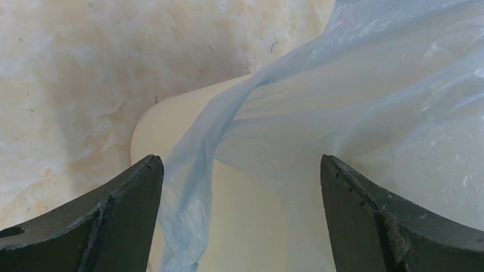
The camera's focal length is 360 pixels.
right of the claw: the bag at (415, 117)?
yep
